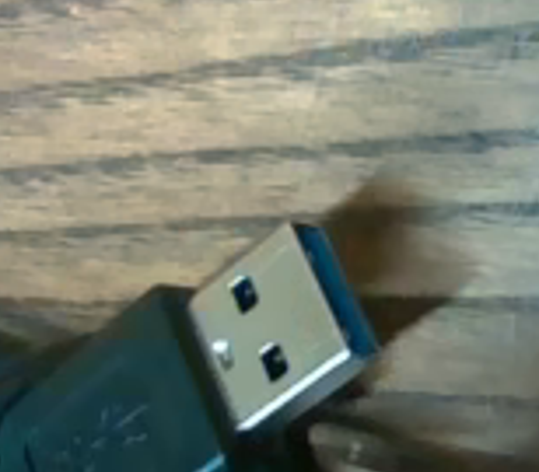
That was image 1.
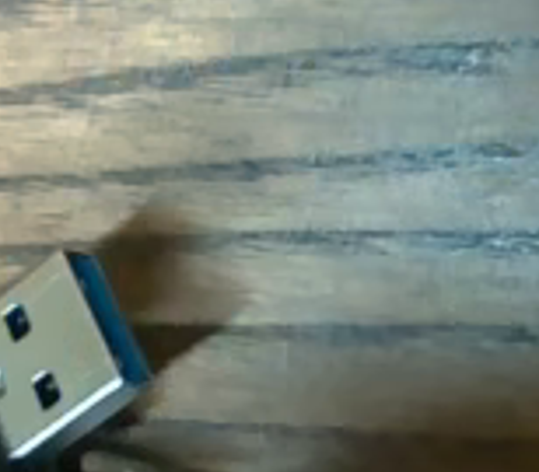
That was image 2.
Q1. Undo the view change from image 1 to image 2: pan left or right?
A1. Left

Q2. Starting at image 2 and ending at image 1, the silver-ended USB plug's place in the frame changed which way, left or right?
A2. Right

